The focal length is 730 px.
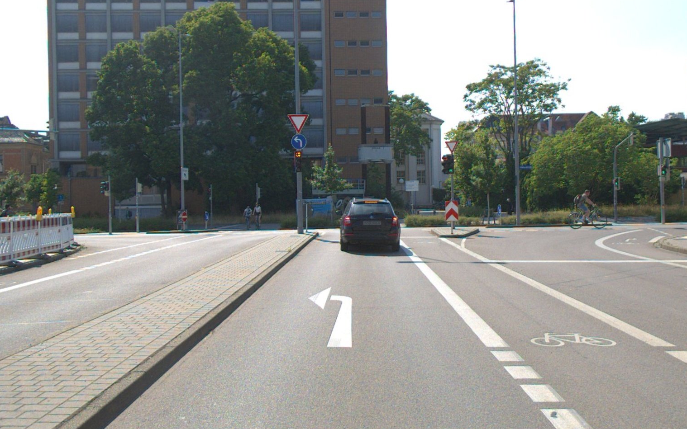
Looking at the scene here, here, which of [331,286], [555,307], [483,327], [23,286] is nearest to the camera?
[483,327]

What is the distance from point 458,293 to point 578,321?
2.79 metres

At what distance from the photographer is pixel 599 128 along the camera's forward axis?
57518 millimetres

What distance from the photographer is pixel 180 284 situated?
11.9m

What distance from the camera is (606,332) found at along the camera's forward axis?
27.1ft

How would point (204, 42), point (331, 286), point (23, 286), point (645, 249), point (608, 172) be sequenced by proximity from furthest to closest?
point (204, 42)
point (608, 172)
point (645, 249)
point (23, 286)
point (331, 286)

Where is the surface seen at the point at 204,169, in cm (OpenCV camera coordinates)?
(-1242, -384, 6602)

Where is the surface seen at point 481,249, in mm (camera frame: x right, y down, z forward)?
(4121, 989, 21690)

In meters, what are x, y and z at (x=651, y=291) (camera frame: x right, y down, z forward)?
(5.08, 1.22, 11.84)

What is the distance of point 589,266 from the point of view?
52.7ft

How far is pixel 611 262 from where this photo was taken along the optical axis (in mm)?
17112

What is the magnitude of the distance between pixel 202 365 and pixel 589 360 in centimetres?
359

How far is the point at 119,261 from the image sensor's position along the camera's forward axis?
62.7 ft

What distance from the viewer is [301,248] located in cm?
2096

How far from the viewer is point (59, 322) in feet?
30.3

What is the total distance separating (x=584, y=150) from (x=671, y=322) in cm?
5047

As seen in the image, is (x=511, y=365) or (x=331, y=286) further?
(x=331, y=286)

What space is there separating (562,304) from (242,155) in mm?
59444

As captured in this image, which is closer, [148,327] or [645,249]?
[148,327]

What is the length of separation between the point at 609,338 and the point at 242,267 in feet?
27.3

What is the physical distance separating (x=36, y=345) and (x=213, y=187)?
200 ft

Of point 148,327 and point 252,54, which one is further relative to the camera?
point 252,54

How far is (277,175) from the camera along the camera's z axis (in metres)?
68.8
